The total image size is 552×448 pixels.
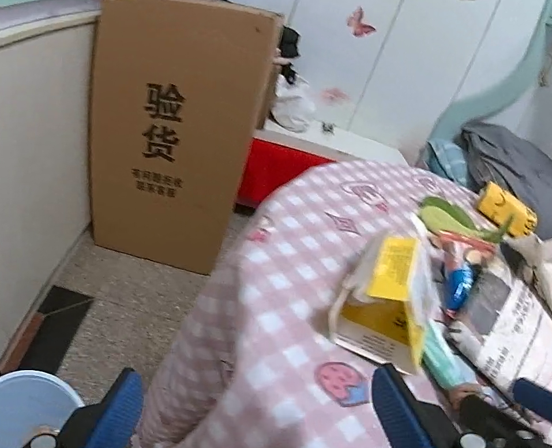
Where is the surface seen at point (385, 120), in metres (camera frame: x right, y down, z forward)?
(0.502, -0.488, 1.549)

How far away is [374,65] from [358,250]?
1390mm

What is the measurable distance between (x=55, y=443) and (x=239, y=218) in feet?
4.66

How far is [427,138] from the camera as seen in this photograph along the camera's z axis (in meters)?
1.57

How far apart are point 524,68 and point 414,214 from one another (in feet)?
5.13

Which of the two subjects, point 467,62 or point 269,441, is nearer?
point 269,441

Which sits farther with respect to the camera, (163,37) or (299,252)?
(163,37)

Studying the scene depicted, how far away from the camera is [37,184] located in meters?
0.73

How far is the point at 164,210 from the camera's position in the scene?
1037mm

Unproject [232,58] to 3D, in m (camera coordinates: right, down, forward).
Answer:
(-0.096, -0.397, 0.777)

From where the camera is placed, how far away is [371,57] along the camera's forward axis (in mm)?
1387

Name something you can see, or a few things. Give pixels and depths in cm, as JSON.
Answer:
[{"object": "pale blue bin", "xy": [22, 411], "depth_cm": 51.6}, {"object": "red-and-white box", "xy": [282, 169], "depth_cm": 135.3}, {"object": "carton", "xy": [386, 296], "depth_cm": 17.3}, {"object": "tall cardboard box", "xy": [178, 123], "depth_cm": 88.0}, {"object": "grey blanket", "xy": [541, 180], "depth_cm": 109.8}, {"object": "newspaper", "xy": [518, 319], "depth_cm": 21.5}]

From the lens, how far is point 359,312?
8.29 inches

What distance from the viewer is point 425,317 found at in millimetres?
208

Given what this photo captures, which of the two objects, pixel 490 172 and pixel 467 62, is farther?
pixel 467 62

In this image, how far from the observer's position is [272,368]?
0.17 meters

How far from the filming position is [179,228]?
1073 millimetres

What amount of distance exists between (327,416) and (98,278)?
1.06m
